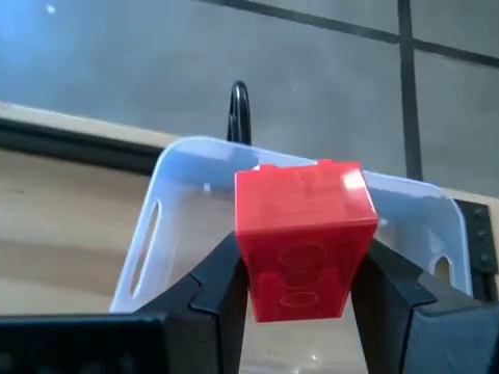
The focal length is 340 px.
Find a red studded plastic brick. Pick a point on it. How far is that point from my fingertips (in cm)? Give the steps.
Where the fingertips would meet: pixel (296, 245), depth ≈ 10.9 cm
Red studded plastic brick: pixel (304, 249), depth ≈ 7.7 cm
Ahead = object depth - fingertip depth = 7.7 - 10.9 = -3.2 cm
Right of the fingertips ≈ -0.1 cm
Down from the fingertips ≈ -0.4 cm
Distance = √(ahead² + right² + down²) = √((-3.2)² + (-0.1)² + (-0.4)²) = 3.2 cm
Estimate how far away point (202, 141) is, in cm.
20.8
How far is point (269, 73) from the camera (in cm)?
141.4
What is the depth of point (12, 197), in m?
0.256
